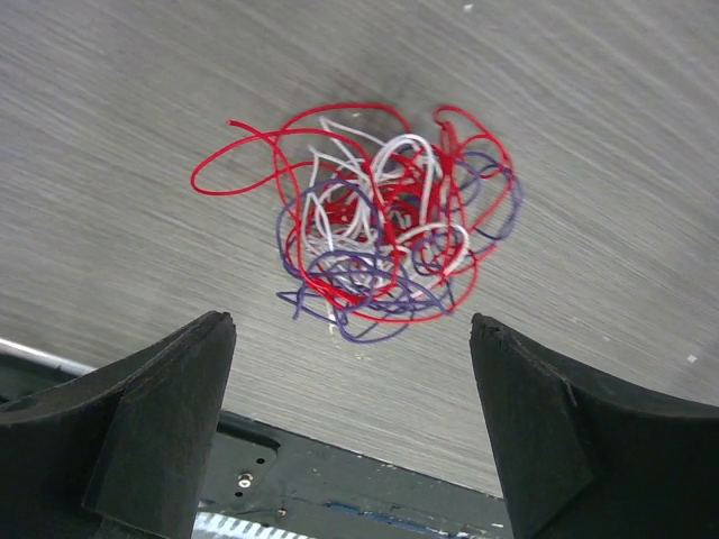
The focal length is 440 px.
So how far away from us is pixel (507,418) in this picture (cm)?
11.5
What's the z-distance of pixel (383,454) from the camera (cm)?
34.5
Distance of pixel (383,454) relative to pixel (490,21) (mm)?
299
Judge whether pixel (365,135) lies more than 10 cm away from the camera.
Yes
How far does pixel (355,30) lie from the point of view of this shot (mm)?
209
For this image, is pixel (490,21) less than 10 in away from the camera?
Yes
